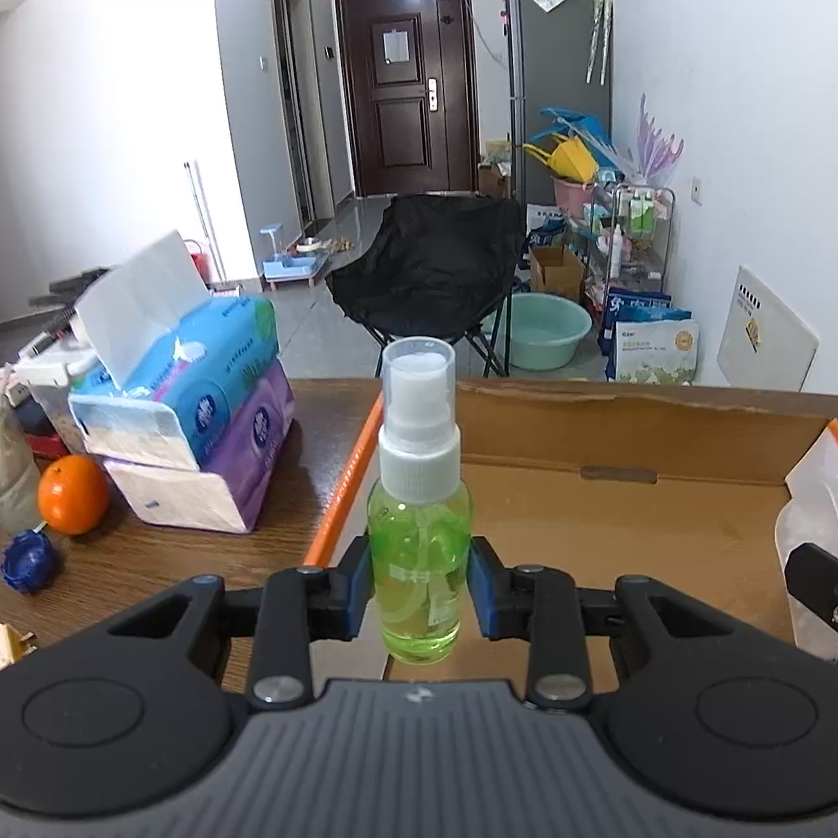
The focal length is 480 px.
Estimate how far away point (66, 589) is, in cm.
27.5
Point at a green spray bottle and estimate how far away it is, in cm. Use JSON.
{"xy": [418, 507], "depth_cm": 12.1}
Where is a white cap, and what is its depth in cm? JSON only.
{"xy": [418, 440], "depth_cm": 11.2}
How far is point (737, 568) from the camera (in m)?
0.260
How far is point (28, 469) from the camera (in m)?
0.309
